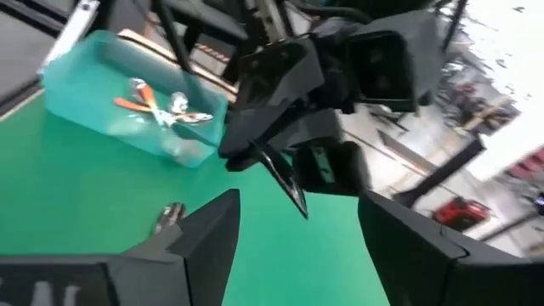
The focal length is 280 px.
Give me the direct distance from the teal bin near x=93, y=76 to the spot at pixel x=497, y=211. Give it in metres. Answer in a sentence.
A straight line from the teal bin near x=93, y=76 to the spot at pixel x=497, y=211 would be 5.153 metres long.
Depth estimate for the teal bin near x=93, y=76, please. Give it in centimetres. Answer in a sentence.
The distance between the lens and the teal bin near x=93, y=76 is 49.3 centimetres.
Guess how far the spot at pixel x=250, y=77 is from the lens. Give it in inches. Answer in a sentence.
Along the camera's viewing axis, the spot at pixel x=250, y=77 is 7.6 inches out.
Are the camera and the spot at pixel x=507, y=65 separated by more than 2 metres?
yes
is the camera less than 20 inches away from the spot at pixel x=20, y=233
yes
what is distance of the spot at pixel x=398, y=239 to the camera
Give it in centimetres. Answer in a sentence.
From the lens, the spot at pixel x=398, y=239 is about 7.8 centimetres away.
